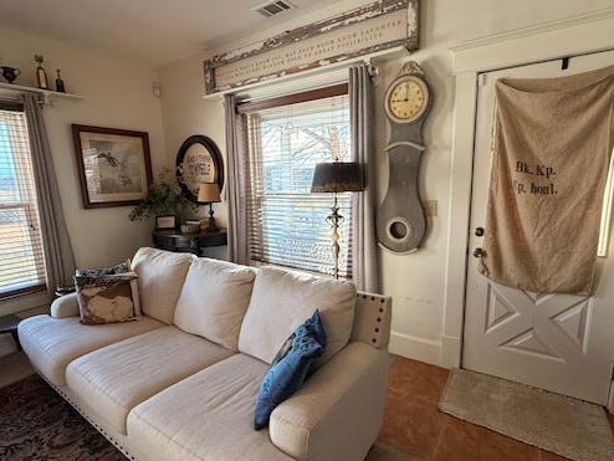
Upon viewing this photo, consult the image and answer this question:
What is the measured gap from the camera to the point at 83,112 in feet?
10.9

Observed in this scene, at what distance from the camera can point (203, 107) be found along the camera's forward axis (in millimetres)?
3533

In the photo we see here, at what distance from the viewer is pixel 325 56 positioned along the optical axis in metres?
2.56

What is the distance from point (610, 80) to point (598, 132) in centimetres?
26

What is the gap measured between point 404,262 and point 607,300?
1.20 meters

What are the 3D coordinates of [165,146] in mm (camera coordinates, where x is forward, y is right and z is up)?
(3981, -1658, 994)

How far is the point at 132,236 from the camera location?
3.77m

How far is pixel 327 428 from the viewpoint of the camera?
1.17 metres

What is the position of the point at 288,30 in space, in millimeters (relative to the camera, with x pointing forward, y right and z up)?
(2780, -141, 1665)

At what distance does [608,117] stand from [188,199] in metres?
3.61

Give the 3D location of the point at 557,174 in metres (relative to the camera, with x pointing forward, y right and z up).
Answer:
(1.84, 1.44, 0.32)

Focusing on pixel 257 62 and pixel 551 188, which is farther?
pixel 257 62

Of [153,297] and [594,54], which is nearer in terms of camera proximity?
[594,54]

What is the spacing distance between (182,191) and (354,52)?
2411 millimetres

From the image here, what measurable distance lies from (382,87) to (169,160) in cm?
271

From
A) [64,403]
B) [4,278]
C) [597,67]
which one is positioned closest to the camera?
[597,67]

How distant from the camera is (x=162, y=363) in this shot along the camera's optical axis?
5.77ft

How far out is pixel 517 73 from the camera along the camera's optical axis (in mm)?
1909

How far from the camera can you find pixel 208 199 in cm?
332

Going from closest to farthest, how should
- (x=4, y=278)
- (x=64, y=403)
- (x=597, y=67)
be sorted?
1. (x=597, y=67)
2. (x=64, y=403)
3. (x=4, y=278)

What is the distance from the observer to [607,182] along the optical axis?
1731mm

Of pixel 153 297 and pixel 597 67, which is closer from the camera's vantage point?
pixel 597 67

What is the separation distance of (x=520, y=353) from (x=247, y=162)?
8.96ft
